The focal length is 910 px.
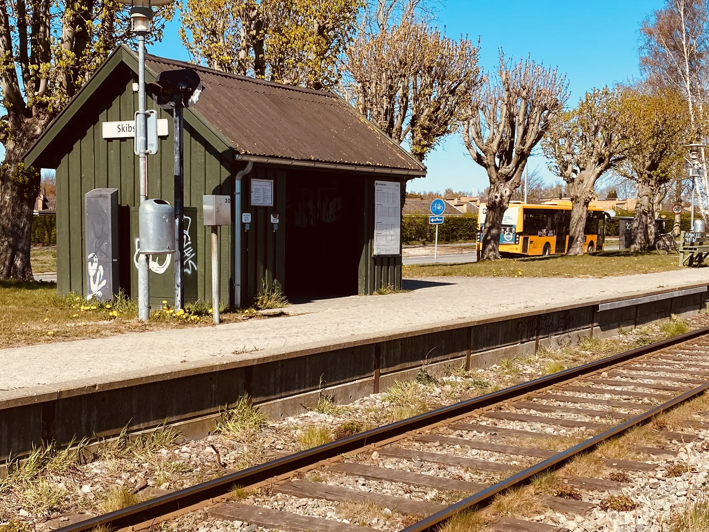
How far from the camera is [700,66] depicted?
49344 millimetres

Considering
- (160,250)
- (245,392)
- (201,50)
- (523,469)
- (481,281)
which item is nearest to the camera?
(523,469)

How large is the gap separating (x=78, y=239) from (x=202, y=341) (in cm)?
678

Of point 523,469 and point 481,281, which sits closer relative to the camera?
point 523,469

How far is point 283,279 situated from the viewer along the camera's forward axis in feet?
57.6

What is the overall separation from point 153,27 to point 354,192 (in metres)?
6.78

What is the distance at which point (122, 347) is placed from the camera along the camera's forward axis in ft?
37.3

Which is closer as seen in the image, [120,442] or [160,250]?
[120,442]

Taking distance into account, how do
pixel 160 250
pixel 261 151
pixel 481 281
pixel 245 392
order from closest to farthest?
pixel 245 392 → pixel 160 250 → pixel 261 151 → pixel 481 281

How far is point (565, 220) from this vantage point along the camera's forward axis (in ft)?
157

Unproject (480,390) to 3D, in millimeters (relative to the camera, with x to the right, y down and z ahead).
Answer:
(1496, 1487, 10752)

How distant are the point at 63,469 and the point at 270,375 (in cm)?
271

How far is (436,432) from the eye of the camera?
8.38 metres

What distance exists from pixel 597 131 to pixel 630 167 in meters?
4.03

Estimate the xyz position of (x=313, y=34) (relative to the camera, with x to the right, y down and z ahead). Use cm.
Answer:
(-150, -841, 3311)

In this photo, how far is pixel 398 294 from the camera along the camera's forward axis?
20435mm

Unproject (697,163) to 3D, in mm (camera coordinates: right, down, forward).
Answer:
(18128, -5420, 48180)

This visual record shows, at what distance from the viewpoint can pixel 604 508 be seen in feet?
20.2

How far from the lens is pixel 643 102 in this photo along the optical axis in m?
41.0

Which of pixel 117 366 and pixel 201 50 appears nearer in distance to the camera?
pixel 117 366

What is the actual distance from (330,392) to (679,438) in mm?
3702

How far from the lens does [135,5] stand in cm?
1334

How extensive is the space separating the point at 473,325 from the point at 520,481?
575 cm
